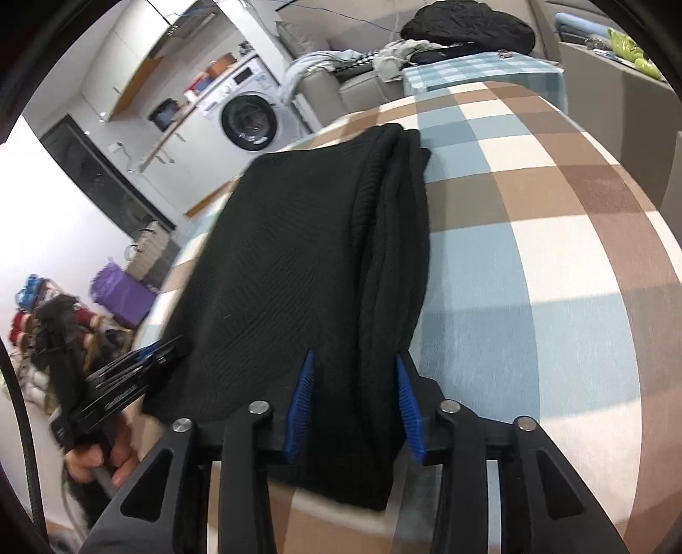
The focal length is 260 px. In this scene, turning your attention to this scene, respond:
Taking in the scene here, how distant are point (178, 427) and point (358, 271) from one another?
140mm

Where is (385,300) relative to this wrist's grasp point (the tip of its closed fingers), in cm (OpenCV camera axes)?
(1.7, -3.3, 1.9)

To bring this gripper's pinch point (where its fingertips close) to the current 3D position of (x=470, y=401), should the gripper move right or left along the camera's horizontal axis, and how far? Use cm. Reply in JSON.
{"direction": "right", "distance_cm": 5.8}

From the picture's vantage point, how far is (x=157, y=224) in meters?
1.267

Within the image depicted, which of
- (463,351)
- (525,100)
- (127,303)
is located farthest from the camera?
(127,303)

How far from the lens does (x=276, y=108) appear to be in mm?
1509

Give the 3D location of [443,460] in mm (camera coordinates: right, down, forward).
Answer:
(27, 50, 64)

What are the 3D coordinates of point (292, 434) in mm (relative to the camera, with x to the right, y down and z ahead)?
(-19, 43, 71)

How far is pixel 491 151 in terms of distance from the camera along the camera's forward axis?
0.233 meters

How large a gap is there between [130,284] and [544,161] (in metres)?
1.907

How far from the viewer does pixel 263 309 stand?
203 mm

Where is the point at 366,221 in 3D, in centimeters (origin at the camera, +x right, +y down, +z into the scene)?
(1.0, -5.3, 19.0)

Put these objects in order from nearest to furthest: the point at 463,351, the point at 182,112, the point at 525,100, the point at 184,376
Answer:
the point at 463,351 → the point at 184,376 → the point at 525,100 → the point at 182,112

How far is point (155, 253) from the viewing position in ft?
4.097

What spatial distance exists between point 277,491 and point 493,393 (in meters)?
0.138

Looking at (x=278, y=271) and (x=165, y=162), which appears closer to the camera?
(x=278, y=271)

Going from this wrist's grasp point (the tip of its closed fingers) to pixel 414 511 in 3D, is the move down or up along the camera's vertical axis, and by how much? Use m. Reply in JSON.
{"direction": "down", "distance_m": 0.068}

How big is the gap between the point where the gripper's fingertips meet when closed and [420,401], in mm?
50

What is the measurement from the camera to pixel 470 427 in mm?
67

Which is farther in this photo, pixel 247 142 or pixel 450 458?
pixel 247 142

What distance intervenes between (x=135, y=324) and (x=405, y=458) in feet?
5.932

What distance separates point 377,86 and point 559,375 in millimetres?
1664

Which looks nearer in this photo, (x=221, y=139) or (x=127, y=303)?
(x=127, y=303)

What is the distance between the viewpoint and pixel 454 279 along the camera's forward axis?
0.161 meters

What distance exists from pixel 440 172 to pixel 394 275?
154 mm

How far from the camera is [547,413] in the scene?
92 mm

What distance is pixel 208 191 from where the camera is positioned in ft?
7.485
